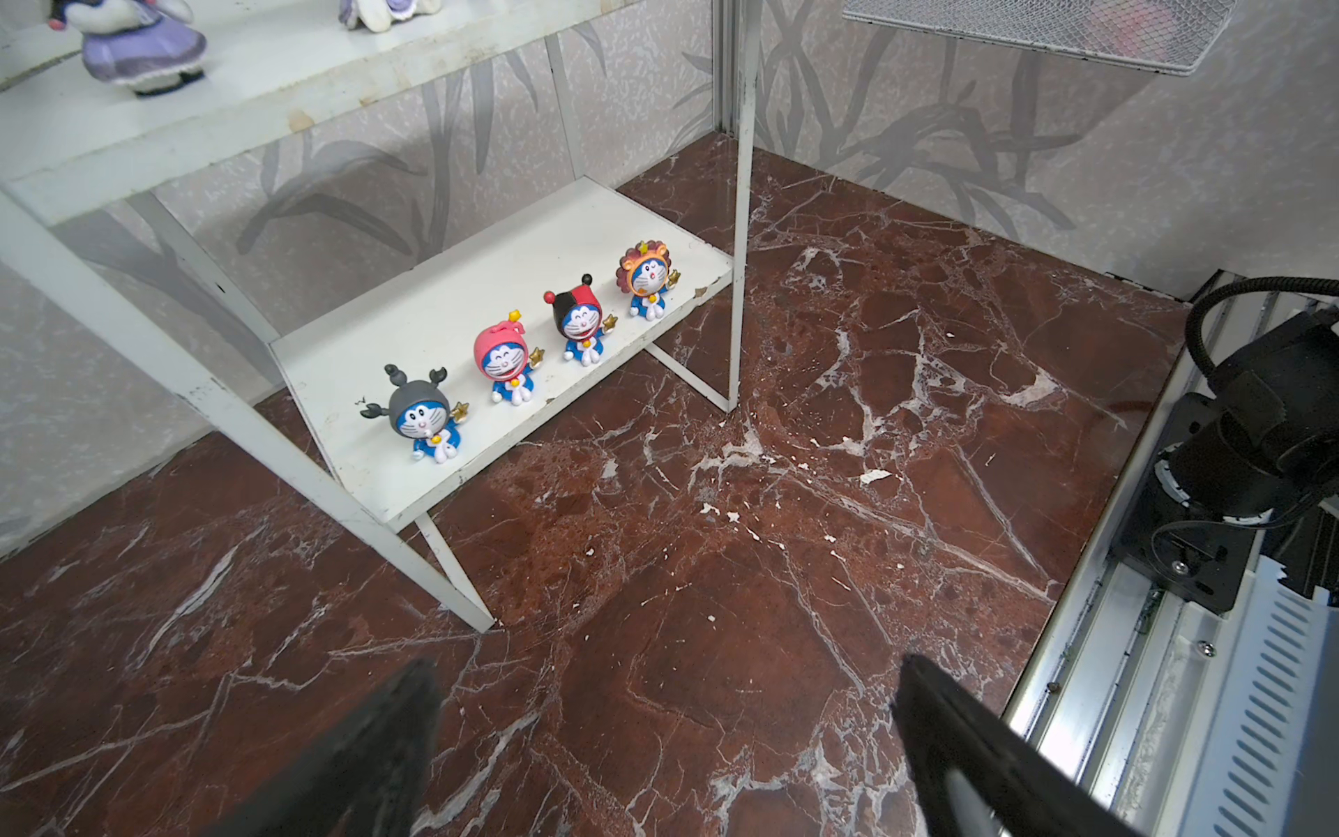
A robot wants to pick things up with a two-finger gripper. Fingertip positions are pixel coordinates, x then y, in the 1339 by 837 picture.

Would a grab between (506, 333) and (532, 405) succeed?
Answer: Yes

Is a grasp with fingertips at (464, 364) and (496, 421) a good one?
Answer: No

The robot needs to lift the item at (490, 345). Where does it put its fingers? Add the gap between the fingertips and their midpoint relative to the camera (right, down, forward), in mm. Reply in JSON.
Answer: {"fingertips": [[474, 382], [555, 354]], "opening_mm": 50, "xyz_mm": [-91, -27, 281]}

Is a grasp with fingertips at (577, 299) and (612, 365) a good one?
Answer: Yes

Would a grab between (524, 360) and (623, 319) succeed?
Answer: No

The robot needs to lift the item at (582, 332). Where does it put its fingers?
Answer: [[540, 322], [617, 354]]

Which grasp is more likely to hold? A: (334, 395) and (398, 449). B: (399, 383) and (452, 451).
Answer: B

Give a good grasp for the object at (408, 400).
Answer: [[417, 370], [479, 425]]

